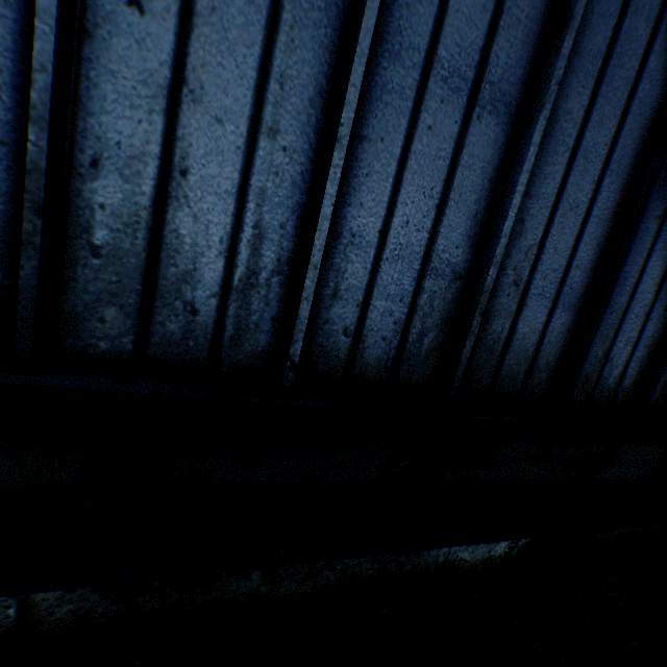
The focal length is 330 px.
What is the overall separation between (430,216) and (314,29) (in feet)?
4.35

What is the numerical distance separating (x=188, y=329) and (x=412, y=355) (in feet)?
5.57

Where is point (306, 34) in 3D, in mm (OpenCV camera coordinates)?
(-152, -1708, 1908)

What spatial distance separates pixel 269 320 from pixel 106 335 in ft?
3.13

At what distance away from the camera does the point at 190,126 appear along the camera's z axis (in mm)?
1839

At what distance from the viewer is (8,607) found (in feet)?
7.09

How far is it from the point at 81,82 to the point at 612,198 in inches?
157

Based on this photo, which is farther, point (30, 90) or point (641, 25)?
point (641, 25)

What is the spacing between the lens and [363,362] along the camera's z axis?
2.59m

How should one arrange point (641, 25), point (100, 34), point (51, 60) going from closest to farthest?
point (51, 60)
point (100, 34)
point (641, 25)

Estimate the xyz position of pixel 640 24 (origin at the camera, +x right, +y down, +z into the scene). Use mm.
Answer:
(2418, -2434, 2627)

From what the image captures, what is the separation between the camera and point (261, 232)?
210 centimetres

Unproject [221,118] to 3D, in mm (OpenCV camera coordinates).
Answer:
(-631, -1211, 1877)

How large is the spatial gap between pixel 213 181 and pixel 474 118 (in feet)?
6.16

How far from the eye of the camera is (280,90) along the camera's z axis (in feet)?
6.35

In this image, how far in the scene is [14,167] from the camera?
1.65 meters

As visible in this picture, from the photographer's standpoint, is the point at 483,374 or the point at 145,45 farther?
the point at 483,374

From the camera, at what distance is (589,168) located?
2.83m

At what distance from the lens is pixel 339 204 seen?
2219 mm

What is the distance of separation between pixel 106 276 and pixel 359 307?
1.59 metres

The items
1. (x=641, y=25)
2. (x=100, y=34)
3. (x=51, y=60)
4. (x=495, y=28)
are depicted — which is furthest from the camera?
(x=641, y=25)

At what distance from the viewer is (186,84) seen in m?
1.79

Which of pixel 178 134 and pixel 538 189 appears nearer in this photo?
pixel 178 134
